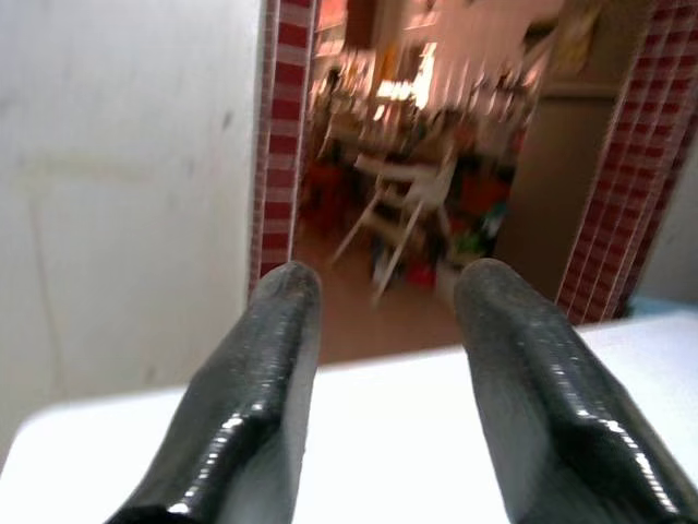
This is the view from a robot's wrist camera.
From the viewpoint of this shot, is pixel [608, 210] under 60 cm away?
No.
How far is pixel [686, 119] from pixel [525, 329]?
Around 116.5 cm.
Is pixel [164, 183] more distant from the camera than 50 cm?
Yes.
Tell which is farther away: pixel [502, 317] or pixel [686, 119].
Pixel [686, 119].
Guess how far pixel [271, 318] is from the lens.
Around 7.0 cm.
Please report the distance between the lens and pixel [603, 247].
Around 110.1 cm.
Using depth, how far is pixel [271, 318] from pixel [608, 210]?
Around 122.5 cm.
Distance between pixel [502, 317] and pixel [603, 247] please
Around 120.0 cm.
